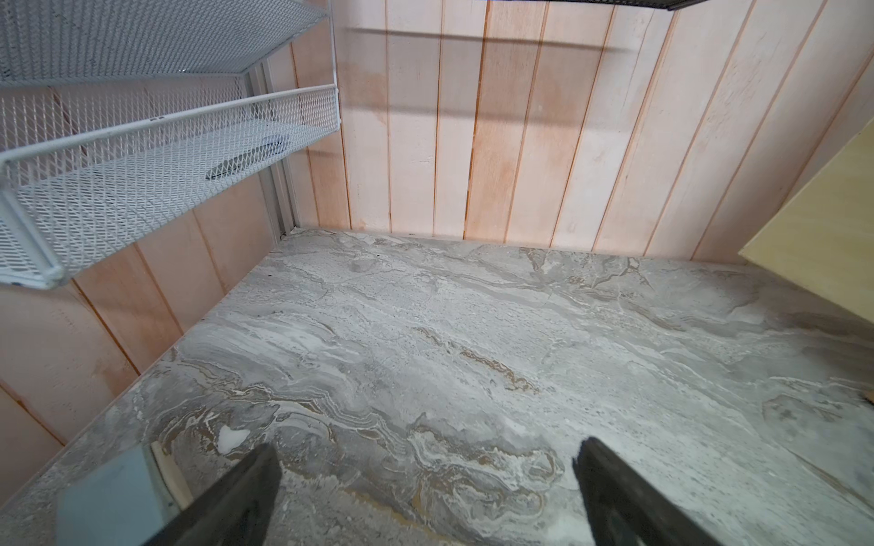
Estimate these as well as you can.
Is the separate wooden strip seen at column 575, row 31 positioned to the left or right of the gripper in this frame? right
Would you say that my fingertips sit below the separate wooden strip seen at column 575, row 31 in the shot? yes
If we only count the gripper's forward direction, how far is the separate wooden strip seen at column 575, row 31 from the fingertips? 357 mm
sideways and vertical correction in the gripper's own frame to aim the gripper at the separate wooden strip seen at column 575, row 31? 162 mm right, then 165 mm up
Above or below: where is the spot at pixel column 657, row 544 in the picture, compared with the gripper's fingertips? below
